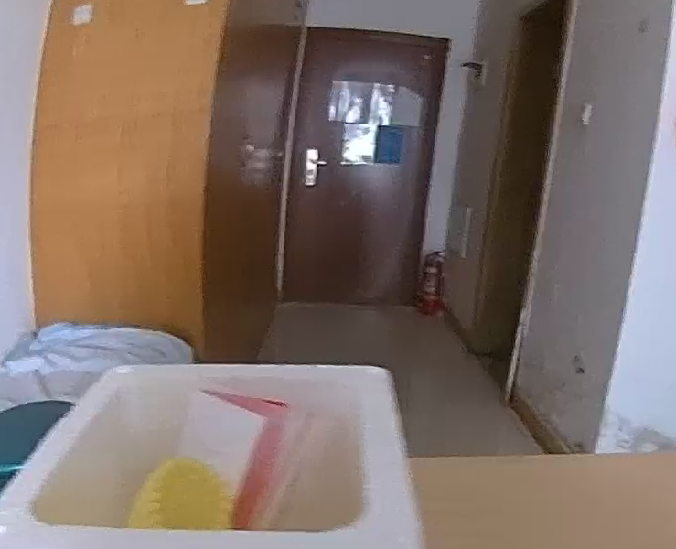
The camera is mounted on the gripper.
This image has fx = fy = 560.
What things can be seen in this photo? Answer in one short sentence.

There is a white bin with a yellow item and a red and white item in it, a wooden surface, a tall wooden cabinet, a brown door and a fire extinguisher.

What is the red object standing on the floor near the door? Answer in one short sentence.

It is a fire extinguisher.

Estimate the real-world distance between the point at (659,156) and the white-and-red packet seen at (248,441).

1.6 m.

which is nearer, the point at (563,482) or the white-and-red packet seen at (248,441)

The white-and-red packet seen at (248,441).

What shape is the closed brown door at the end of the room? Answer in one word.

Rectangular

